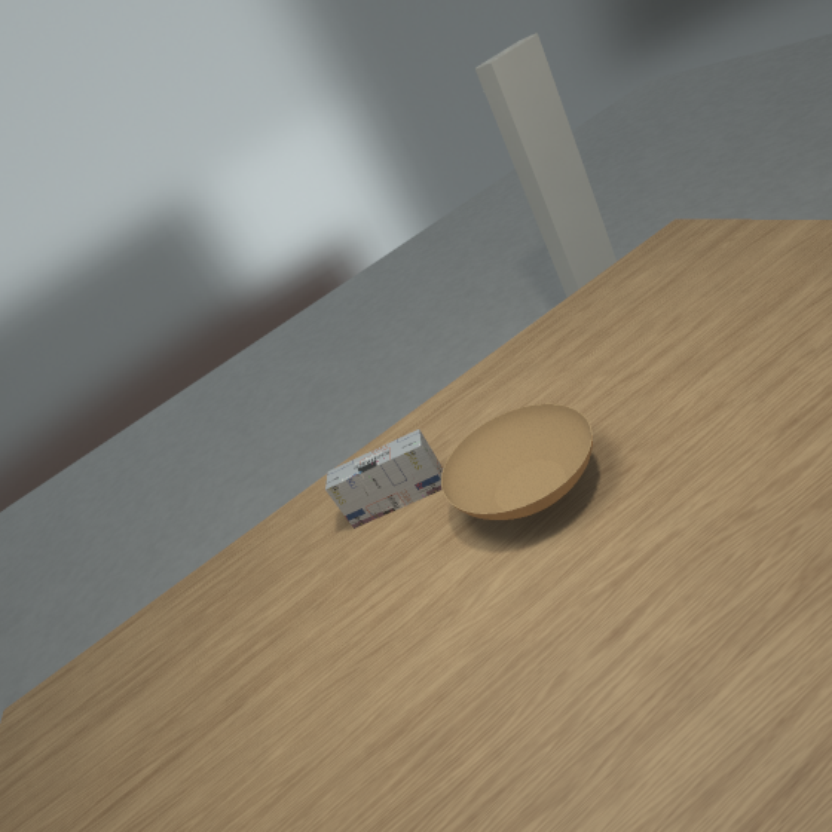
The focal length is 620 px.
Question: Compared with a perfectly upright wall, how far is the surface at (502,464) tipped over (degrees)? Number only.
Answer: 56

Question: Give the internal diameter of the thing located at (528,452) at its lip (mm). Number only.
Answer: 228

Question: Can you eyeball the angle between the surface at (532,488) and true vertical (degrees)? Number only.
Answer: 90

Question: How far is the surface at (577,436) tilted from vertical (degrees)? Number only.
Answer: 43

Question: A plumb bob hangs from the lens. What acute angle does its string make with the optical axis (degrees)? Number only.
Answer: 63

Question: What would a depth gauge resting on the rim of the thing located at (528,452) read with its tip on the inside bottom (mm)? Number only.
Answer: 63

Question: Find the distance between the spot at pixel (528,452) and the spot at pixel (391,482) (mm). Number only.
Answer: 226

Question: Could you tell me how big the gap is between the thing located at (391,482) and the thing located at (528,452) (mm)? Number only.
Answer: 42

